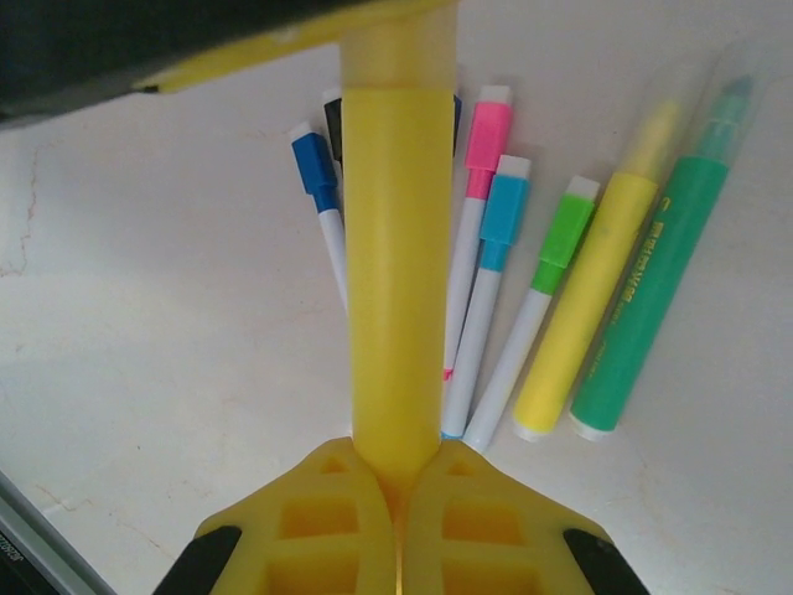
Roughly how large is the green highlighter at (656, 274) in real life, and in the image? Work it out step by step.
Real span: about 13.7 cm
Endpoints: (586, 438), (755, 43)
Span in pixels = sqrt((755 - 586)^2 + (438 - 43)^2) = 430 px
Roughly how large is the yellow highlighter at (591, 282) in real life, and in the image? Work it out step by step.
Real span: about 14.0 cm
Endpoints: (523, 438), (688, 63)
Span in pixels = sqrt((688 - 523)^2 + (438 - 63)^2) = 410 px
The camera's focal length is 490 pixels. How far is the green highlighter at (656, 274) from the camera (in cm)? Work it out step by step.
Depth = focal length * real span / span in pixels = 490 * 13.7 / 430 = 15.6 cm
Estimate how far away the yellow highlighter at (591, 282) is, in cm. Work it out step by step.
Depth = focal length * real span / span in pixels = 490 * 14.0 / 410 = 16.7 cm
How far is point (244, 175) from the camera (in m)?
0.243
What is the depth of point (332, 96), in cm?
20.9
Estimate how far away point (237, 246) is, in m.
0.247
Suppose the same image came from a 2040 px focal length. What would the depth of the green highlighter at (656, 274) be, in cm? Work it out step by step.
Depth = focal length * real span / span in pixels = 2040 * 13.7 / 430 = 65.0 cm
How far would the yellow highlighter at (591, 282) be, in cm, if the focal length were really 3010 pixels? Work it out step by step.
Depth = focal length * real span / span in pixels = 3010 * 14.0 / 410 = 102.8 cm
